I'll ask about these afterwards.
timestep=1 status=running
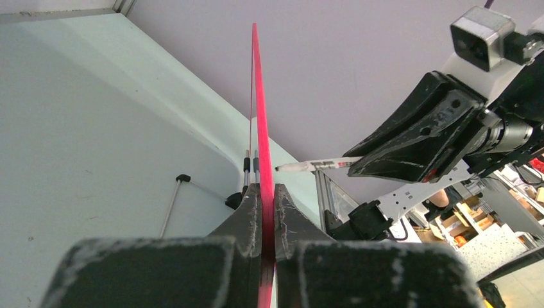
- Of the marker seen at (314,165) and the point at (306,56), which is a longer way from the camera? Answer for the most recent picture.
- The point at (306,56).
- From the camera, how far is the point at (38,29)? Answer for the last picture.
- 0.465 meters.
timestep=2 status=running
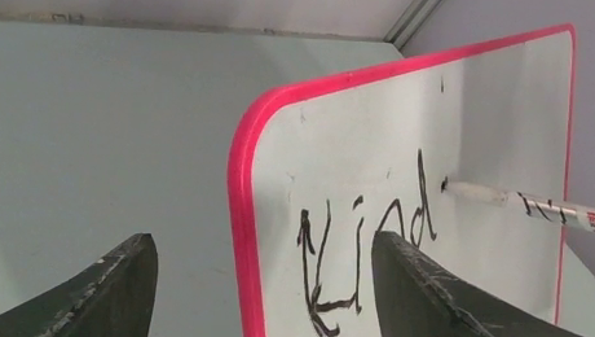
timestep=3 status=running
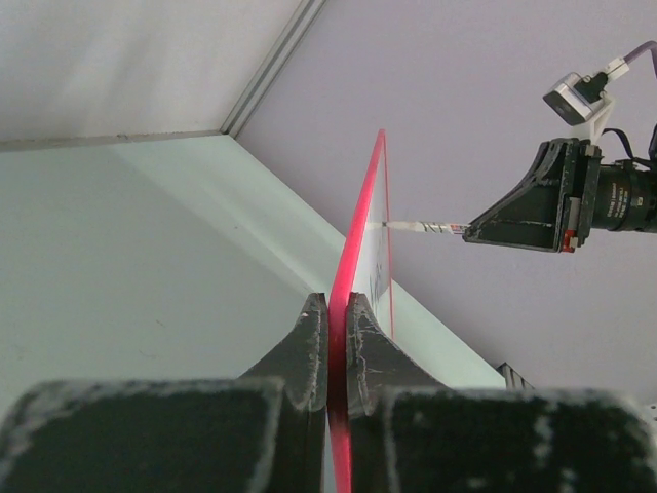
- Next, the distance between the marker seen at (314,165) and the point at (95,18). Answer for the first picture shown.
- 0.643 meters.
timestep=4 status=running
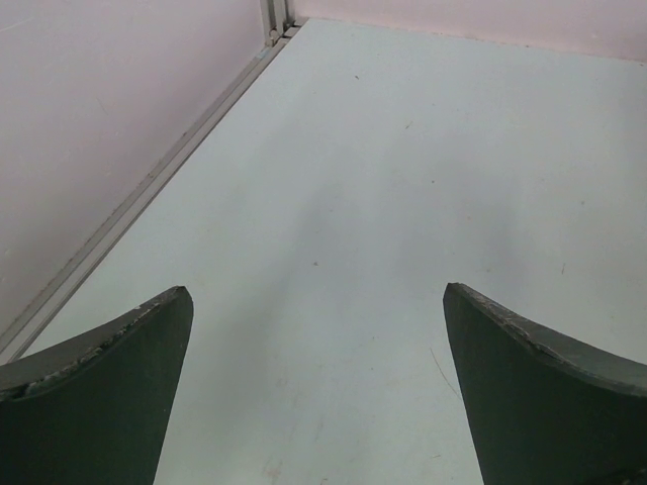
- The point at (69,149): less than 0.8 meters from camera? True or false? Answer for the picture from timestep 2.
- True.
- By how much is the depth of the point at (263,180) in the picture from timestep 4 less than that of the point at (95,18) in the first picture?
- 0.251 meters.
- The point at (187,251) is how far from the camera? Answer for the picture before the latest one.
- 0.522 meters.
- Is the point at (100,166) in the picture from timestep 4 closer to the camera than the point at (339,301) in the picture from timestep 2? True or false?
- False.
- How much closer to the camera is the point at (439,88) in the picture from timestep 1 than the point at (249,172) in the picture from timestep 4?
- 0.114 meters.
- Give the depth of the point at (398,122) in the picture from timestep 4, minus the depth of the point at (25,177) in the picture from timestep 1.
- 0.103 meters.
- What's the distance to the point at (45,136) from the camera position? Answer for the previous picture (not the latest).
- 0.529 meters.
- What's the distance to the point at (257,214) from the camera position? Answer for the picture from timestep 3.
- 0.695 meters.
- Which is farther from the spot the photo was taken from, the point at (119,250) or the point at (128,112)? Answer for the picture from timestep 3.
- The point at (128,112).
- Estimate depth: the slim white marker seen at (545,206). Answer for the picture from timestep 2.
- 0.256 meters.
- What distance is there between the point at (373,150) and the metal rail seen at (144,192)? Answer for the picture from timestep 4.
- 0.204 meters.
